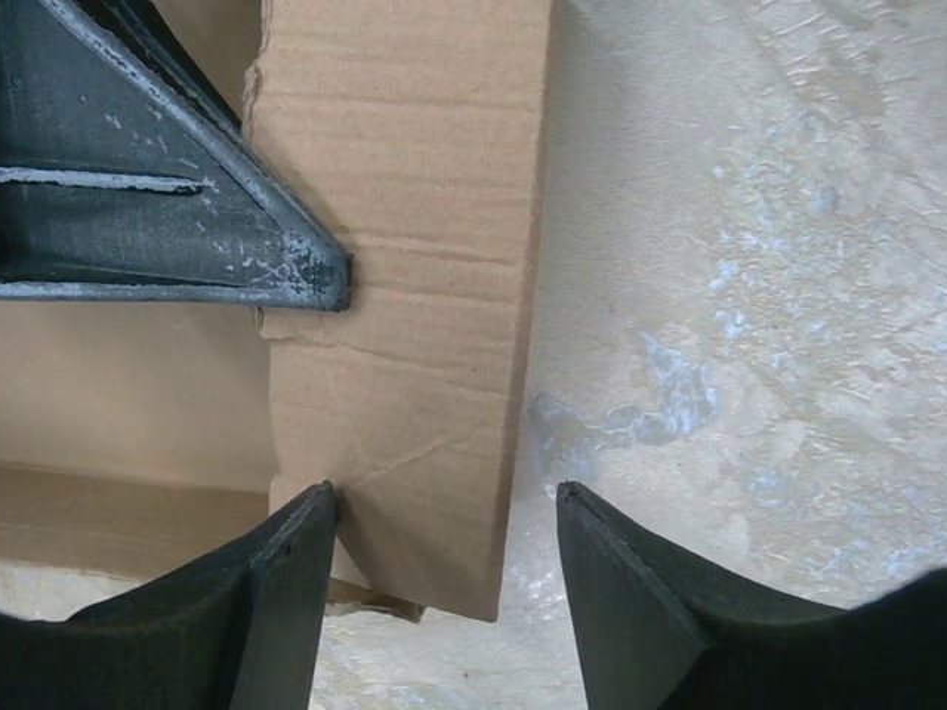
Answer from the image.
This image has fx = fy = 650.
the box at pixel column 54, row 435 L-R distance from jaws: left 5.8 inches
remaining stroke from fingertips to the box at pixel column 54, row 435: 2.4 inches
